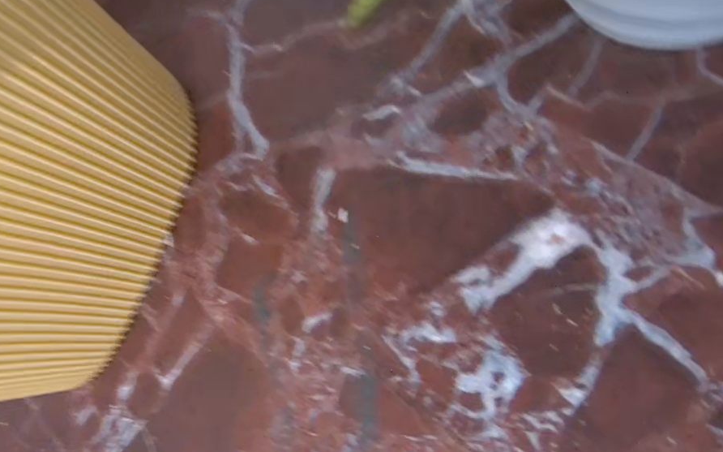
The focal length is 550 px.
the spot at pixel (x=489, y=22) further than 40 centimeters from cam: No
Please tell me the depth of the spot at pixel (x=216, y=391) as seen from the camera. 26.9 centimeters
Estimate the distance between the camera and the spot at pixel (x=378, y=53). 28.0 centimeters
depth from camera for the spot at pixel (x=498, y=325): 24.1 centimeters
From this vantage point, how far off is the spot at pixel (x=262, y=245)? 27.8 centimeters
